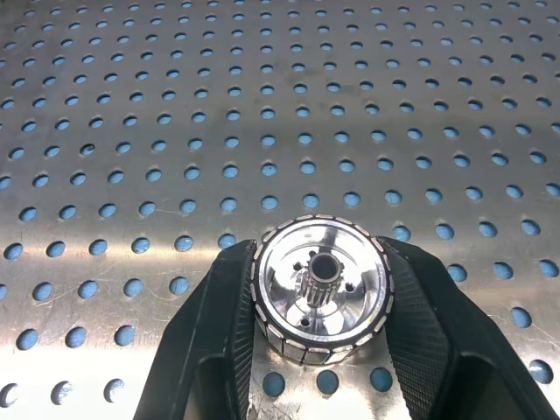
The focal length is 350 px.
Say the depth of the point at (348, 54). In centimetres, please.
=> 18.8 cm
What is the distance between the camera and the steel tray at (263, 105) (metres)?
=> 0.168 m
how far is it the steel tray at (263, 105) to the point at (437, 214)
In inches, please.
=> 3.7 in
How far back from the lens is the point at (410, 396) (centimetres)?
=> 7.5 cm
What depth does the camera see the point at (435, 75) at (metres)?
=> 0.178 m
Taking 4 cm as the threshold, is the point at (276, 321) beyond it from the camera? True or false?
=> true
